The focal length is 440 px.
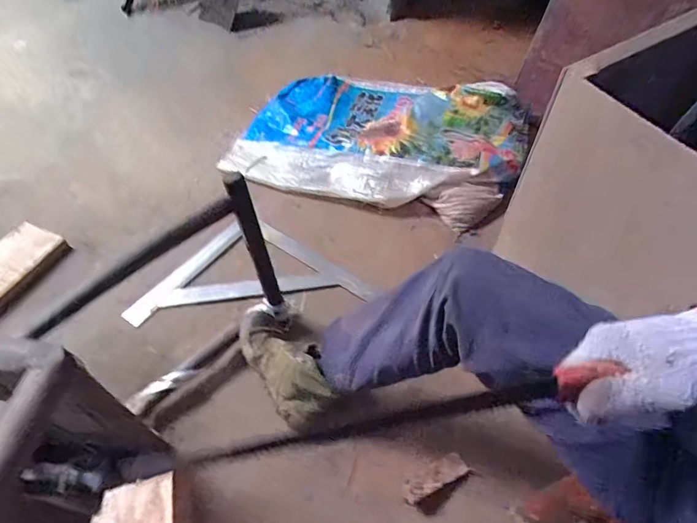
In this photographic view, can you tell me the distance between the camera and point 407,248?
1200 mm

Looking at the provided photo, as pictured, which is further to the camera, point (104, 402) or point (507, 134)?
point (507, 134)

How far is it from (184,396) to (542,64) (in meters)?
1.34

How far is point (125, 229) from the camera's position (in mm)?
1180

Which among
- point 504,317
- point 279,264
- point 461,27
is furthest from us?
point 461,27

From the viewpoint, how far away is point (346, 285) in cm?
105.9

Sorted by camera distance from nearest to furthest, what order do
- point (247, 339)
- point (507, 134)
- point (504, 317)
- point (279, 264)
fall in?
point (504, 317)
point (247, 339)
point (279, 264)
point (507, 134)

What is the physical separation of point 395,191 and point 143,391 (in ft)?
2.45

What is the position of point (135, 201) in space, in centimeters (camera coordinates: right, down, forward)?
(-58.9, -16.7, 121.9)

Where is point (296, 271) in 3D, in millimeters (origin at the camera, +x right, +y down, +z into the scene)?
(-126, 24, 1058)

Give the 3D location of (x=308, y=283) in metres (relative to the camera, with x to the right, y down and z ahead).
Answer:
(-0.095, 0.054, 1.057)

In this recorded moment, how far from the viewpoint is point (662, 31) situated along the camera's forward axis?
718 millimetres

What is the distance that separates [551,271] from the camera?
790 millimetres

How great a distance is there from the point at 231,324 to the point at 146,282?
0.22 metres

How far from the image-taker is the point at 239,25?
6.098ft

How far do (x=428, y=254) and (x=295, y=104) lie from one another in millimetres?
656

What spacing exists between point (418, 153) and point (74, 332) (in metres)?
0.97

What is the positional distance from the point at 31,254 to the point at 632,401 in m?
1.22

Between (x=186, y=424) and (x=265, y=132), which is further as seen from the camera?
(x=265, y=132)

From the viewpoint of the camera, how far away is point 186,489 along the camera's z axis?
29.03 inches

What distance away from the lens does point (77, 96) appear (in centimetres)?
154.6

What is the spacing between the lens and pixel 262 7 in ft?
6.05

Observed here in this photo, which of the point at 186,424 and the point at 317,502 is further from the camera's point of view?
the point at 186,424
